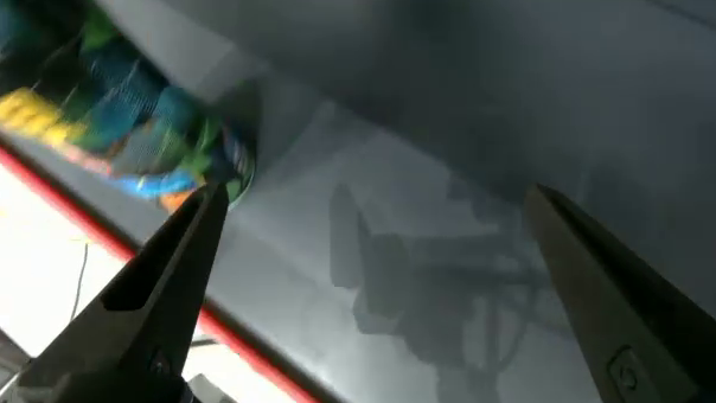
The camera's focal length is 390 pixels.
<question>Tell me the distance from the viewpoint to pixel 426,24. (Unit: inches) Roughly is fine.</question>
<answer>10 inches.</answer>
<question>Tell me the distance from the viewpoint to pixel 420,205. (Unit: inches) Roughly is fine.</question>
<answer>9 inches.</answer>
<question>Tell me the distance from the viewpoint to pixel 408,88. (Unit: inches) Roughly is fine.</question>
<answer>10 inches.</answer>
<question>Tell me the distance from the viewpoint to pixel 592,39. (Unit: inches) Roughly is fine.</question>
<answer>10 inches.</answer>
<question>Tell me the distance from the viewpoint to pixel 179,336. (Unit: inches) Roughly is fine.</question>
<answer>3 inches.</answer>
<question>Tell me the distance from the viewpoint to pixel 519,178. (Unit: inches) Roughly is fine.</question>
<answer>9 inches.</answer>
